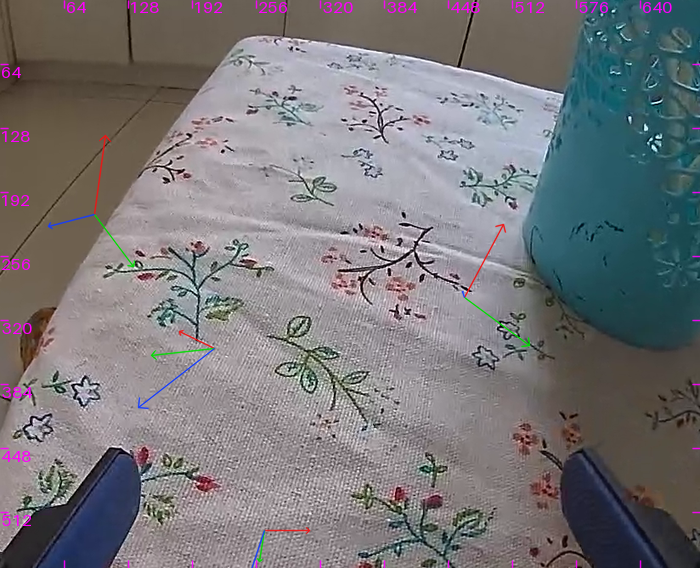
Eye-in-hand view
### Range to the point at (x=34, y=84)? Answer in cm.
Close to 112.0 cm.

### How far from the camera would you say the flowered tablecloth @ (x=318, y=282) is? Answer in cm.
The flowered tablecloth @ (x=318, y=282) sits about 18.5 cm away.

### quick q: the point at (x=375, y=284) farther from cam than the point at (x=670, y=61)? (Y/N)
Y.

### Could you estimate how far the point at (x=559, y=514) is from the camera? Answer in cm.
It's 13.6 cm away.

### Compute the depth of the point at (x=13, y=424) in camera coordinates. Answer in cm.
The depth is 12.7 cm.

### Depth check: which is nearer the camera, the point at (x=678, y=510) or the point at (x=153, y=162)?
The closer one is the point at (x=678, y=510).

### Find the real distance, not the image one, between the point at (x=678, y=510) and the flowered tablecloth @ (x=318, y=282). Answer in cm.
Estimated: 15.1 cm.

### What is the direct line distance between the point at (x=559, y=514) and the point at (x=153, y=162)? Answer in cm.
I get 21.3 cm.

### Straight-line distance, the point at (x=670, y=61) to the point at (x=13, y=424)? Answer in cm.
About 22.0 cm, straight-line.

